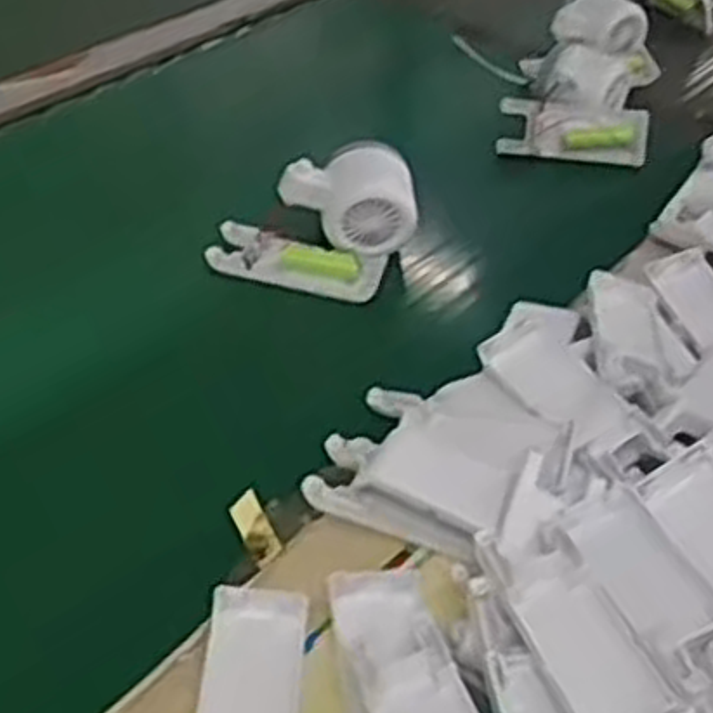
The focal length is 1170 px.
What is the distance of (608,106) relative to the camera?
2.822ft

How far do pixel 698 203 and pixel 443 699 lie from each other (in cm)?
39.9

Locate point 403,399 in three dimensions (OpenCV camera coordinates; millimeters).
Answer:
(23, 20, 590)

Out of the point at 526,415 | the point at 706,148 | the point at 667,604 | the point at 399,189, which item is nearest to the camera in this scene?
the point at 667,604

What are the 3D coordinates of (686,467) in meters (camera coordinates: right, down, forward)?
(0.141, 0.046, 0.512)

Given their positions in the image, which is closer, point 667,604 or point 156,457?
point 667,604

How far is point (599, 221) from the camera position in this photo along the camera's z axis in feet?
2.84

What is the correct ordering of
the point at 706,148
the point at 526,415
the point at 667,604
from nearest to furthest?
the point at 667,604 → the point at 526,415 → the point at 706,148

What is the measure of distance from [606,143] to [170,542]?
420 millimetres

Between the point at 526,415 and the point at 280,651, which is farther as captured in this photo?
the point at 526,415

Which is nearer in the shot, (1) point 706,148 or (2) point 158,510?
(2) point 158,510

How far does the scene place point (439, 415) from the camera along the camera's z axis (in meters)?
0.58

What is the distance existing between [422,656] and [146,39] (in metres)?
0.64

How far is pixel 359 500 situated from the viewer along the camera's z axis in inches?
21.53

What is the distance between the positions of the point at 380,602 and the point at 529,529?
0.229ft

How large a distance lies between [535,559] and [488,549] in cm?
2.1

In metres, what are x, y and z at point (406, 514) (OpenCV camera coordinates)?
(0.023, 0.070, 0.541)

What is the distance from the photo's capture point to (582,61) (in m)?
0.83

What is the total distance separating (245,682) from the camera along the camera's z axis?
1.552 feet

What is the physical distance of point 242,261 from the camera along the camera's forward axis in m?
0.70

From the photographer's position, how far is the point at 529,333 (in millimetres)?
599

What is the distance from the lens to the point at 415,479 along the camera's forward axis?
54.7 cm

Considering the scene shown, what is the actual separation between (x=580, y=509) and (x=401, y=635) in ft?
0.31
